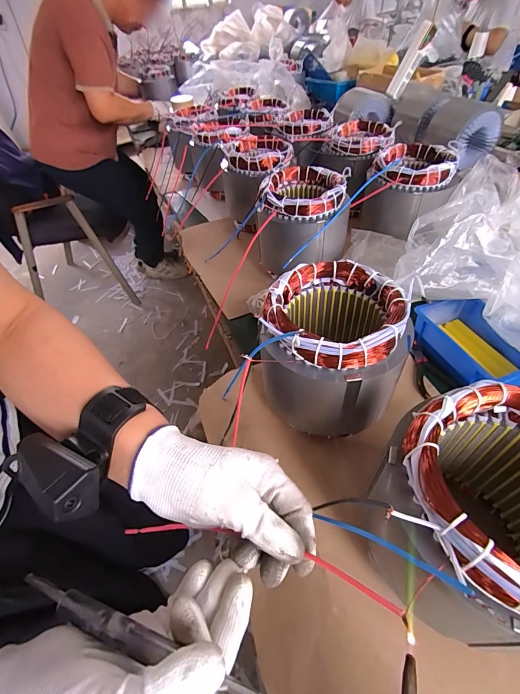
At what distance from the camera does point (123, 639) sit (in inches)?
7.08

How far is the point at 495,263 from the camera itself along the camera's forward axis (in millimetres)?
433

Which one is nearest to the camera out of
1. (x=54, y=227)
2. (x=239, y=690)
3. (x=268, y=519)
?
(x=239, y=690)

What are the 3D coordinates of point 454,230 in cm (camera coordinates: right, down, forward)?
(24.5, -14.7, 41.2)

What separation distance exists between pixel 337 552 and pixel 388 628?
0.211ft

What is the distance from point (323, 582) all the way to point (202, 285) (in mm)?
505

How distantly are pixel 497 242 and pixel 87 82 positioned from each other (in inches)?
57.31

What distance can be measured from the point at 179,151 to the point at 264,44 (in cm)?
183.4

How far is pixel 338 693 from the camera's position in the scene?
27.7cm

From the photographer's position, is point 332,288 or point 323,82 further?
point 323,82

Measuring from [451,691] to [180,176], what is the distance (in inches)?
46.90

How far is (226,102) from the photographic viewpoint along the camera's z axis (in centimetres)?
102.1

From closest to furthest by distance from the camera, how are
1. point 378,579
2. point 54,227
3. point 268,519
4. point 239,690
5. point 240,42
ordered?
point 239,690 < point 268,519 < point 378,579 < point 54,227 < point 240,42

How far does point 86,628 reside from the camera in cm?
19.0

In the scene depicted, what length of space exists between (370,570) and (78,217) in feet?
5.855

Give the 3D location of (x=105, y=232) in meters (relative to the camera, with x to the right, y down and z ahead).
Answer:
(-0.761, -0.569, 1.628)

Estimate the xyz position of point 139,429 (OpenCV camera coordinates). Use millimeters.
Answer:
(-85, 57, 234)

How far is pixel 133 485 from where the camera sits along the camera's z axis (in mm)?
229

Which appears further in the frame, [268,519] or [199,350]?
[199,350]

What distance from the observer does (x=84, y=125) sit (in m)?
1.335

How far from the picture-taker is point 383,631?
0.279 m

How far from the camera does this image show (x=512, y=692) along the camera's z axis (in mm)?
250

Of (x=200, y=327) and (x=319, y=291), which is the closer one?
(x=319, y=291)
